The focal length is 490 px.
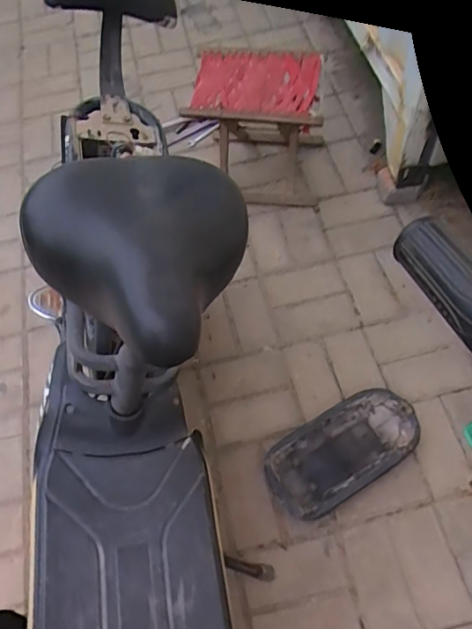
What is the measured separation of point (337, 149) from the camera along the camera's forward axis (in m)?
1.543

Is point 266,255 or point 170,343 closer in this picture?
point 170,343

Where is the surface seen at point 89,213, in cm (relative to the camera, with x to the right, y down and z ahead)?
(-14.8, -10.2, 49.7)

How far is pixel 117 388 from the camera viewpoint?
0.718 m

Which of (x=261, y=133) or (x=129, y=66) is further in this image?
(x=129, y=66)

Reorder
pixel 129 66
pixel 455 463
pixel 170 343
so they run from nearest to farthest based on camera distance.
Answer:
pixel 170 343
pixel 455 463
pixel 129 66

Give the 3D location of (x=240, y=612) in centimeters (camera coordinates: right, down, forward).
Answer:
(0.9, 55.2, 91.1)

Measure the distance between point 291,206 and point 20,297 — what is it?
2.637 feet

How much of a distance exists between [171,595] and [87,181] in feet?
1.843

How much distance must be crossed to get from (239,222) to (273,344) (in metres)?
0.684

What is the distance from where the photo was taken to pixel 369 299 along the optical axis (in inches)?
48.67

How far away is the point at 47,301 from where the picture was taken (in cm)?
101.8

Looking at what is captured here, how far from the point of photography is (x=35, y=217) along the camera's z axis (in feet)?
1.614

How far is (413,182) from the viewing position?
132.6cm

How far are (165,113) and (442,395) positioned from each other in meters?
1.375

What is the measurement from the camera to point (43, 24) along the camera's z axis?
2237mm

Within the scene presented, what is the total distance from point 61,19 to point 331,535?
7.815ft

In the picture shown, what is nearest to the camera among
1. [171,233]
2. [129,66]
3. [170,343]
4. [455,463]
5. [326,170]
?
[170,343]

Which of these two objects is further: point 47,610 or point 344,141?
point 344,141

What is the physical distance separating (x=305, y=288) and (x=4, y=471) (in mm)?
827

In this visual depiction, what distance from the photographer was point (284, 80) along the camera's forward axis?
1.286m

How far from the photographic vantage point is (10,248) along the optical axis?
4.661 ft

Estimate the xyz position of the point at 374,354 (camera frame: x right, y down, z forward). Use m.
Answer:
(0.325, 0.094, 1.153)
